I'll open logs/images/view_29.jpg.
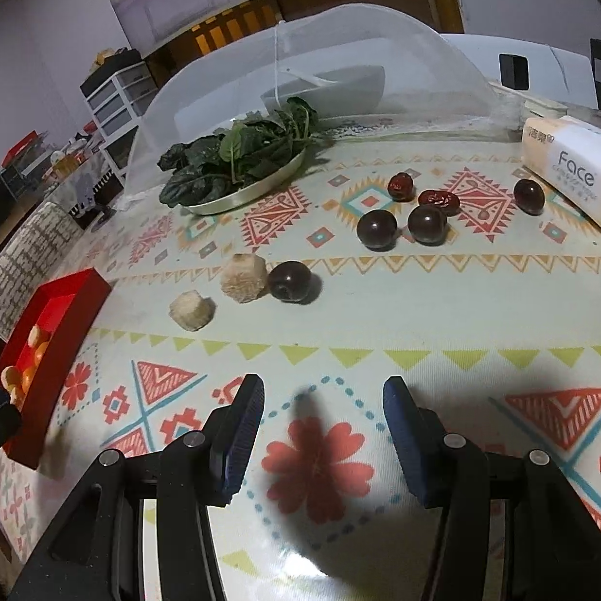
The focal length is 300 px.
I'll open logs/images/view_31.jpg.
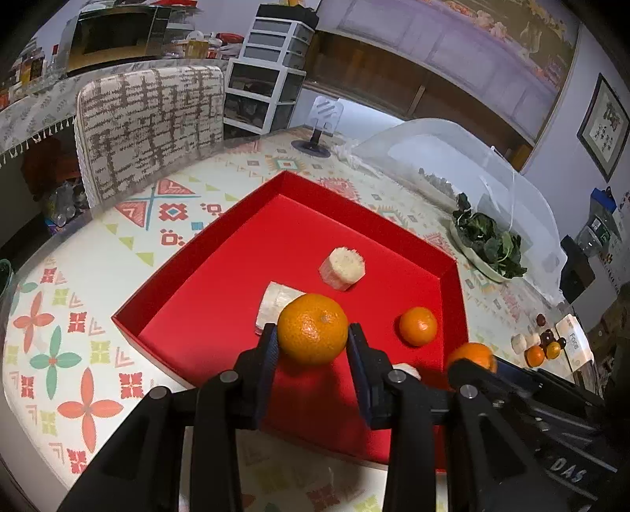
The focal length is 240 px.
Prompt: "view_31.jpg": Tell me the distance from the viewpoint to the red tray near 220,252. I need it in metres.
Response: 0.192 meters

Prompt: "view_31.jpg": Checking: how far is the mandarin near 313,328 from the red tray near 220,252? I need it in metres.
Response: 0.125 meters

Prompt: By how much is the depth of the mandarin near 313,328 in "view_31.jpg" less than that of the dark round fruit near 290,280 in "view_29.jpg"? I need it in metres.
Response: 0.075 meters

